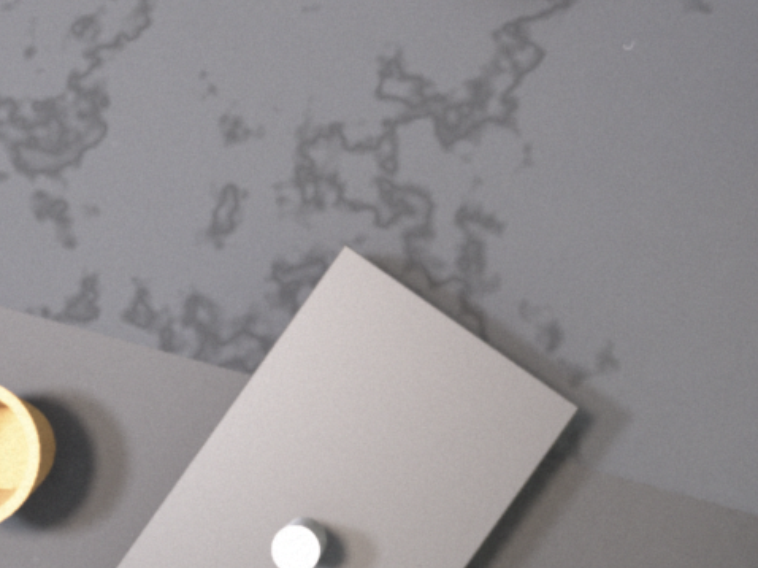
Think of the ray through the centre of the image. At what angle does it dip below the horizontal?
84°
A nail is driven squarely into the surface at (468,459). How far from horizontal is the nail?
90°
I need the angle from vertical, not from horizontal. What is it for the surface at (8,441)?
90°
